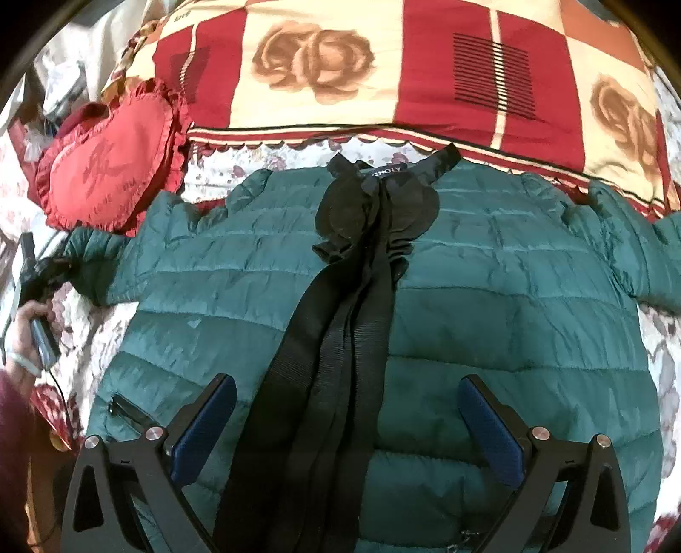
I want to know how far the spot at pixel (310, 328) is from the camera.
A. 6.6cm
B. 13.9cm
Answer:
B
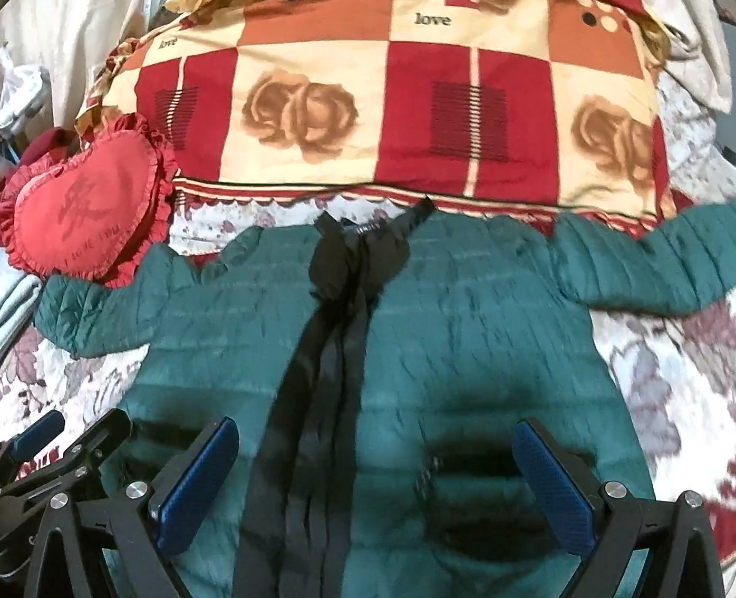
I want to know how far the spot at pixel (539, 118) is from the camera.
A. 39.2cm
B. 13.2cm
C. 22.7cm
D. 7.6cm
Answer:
A
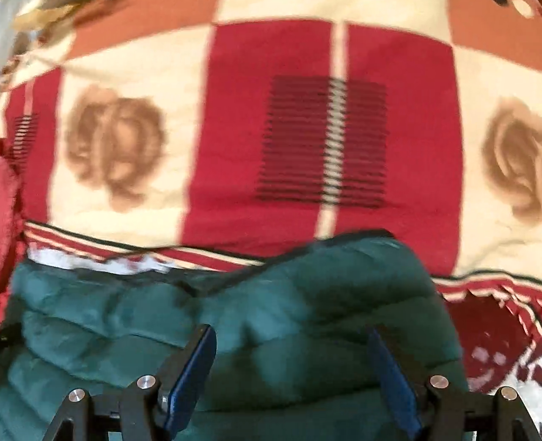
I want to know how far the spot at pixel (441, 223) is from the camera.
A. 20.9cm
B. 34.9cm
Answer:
A
